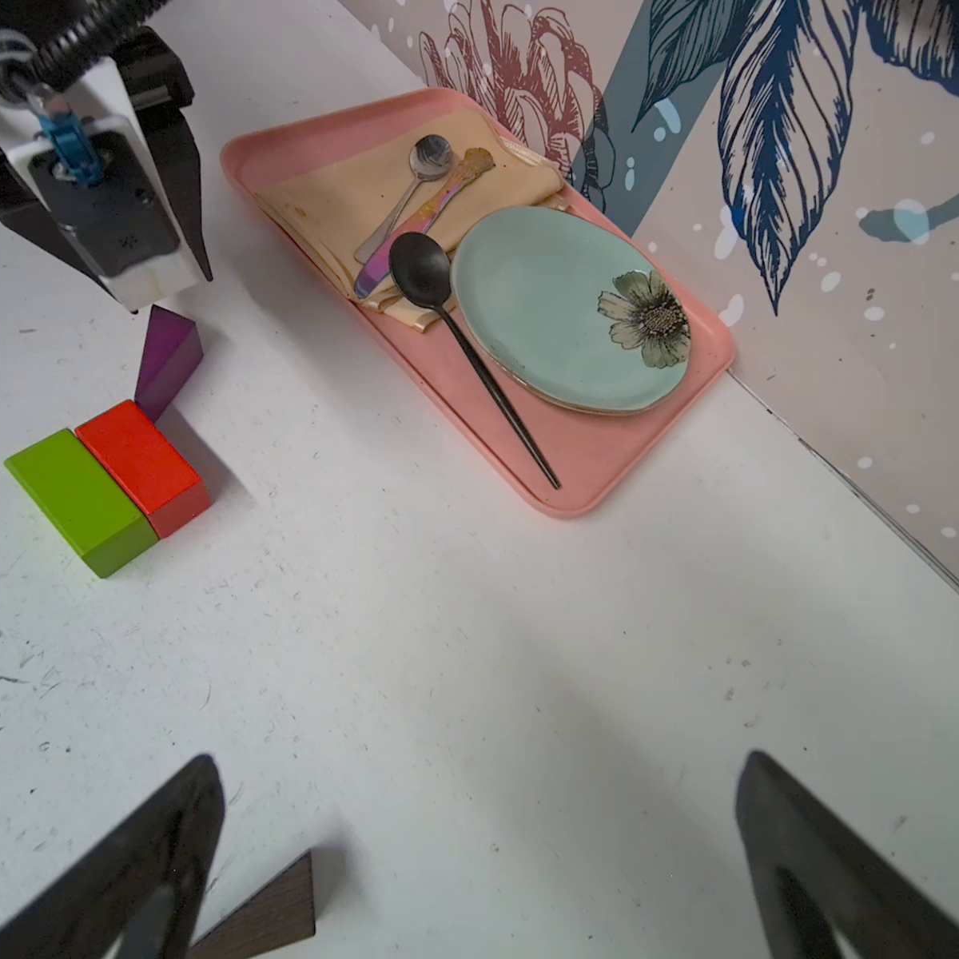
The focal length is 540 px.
Measured along the approach axis, the fingertips are short of the brown wedge at <267, 909> by 5 centimetres.
To point right at the brown wedge at <267, 909>, I need to shift 8 centimetres left and 14 centimetres down.
